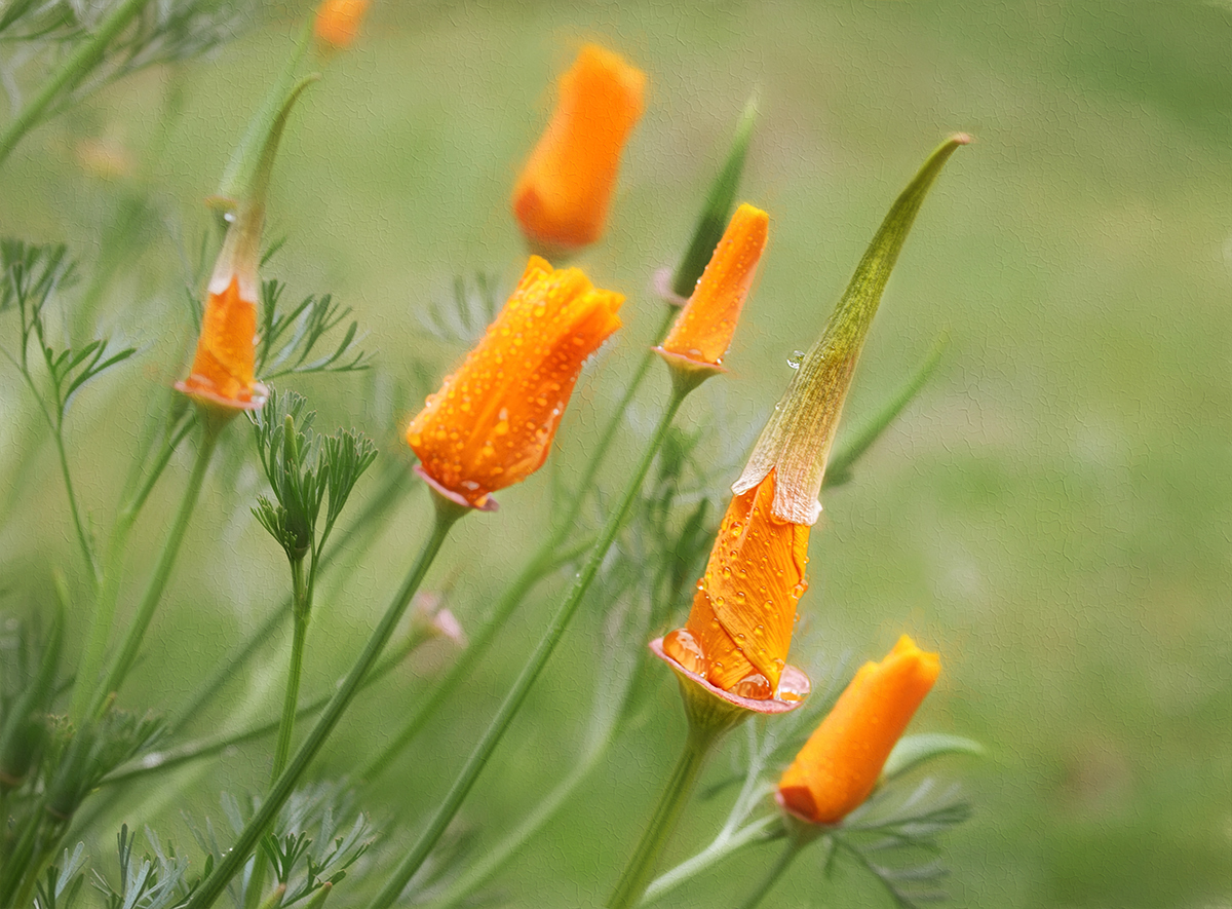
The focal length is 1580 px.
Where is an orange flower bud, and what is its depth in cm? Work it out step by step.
Location: (512, 384)
Opposite edges: (438, 490), (586, 278)
Size in pixels = √((586 - 438)² + (490 - 278)²) = 259 px
Actual size ≈ 2.2 cm
Distance from the camera = focal length × actual size / size in pixels = 1580 × 2.2 / 259 = 13.4 cm
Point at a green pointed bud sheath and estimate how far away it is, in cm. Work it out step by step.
Location: (832, 366)
Opposite edges: (772, 514), (950, 137)
Size in pixels = √((950 - 772)² + (514 - 137)²) = 417 px
Actual size ≈ 3.6 cm
Distance from the camera = focal length × actual size / size in pixels = 1580 × 3.6 / 417 = 13.6 cm
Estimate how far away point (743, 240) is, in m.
0.14
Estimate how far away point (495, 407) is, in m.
0.14
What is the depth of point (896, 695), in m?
0.16
